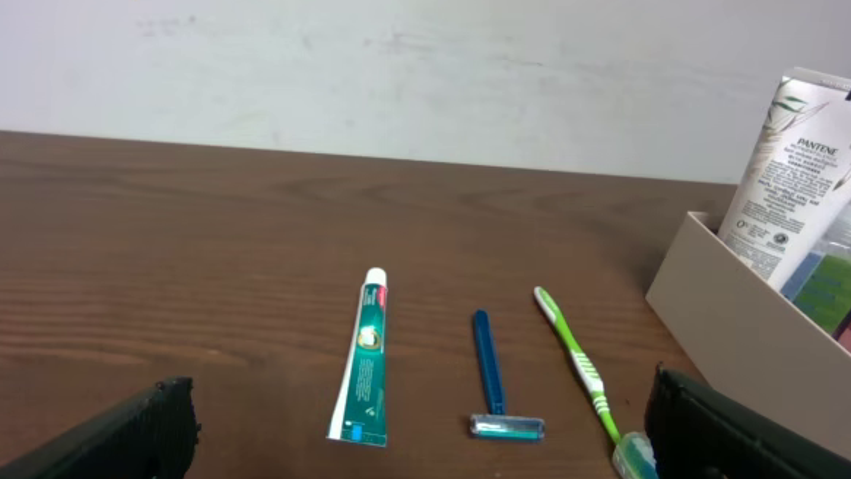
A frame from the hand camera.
Which sits nearest the claw tips: the tube seen at (812, 165) or the green toothbrush?
Answer: green toothbrush
